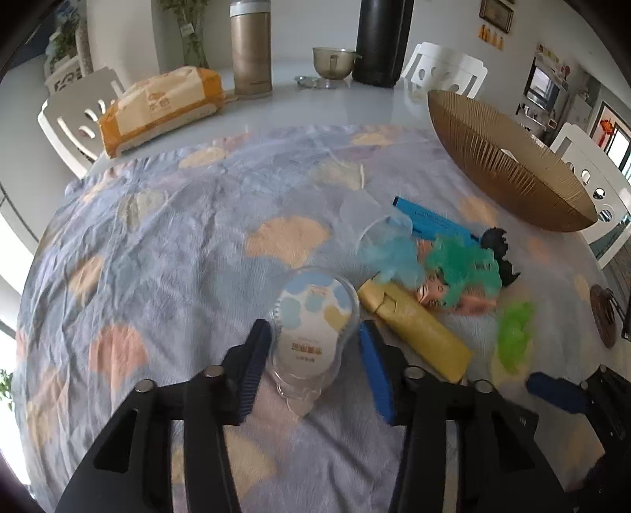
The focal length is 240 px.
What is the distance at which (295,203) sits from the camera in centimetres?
18.1

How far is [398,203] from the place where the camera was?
17.2 cm

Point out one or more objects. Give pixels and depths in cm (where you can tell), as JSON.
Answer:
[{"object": "brown bowl", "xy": [509, 166], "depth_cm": 13.4}, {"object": "clear plastic container", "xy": [312, 328]}, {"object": "yellow box", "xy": [418, 328], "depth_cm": 11.8}, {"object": "glossy grey table", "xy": [316, 103], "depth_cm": 32.7}]

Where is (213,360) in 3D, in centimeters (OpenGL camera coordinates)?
(-5.2, -5.1, -11.3)

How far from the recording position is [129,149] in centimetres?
24.5

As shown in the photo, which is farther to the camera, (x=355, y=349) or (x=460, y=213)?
(x=460, y=213)

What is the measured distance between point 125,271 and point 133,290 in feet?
0.068

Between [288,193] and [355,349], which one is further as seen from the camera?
[288,193]

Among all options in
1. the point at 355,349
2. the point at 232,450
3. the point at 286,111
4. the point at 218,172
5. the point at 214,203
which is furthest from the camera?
the point at 286,111

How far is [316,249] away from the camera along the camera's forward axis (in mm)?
158

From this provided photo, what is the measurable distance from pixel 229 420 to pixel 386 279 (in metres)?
0.105

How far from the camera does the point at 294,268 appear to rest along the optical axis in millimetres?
148

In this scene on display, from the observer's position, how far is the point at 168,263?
0.144 meters

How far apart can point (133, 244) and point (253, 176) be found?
117mm

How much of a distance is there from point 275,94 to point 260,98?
0.031 m

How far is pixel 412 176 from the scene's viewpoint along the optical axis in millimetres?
214

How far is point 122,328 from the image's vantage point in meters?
0.114

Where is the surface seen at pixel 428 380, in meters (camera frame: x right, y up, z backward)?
(0.040, -0.041, -0.070)
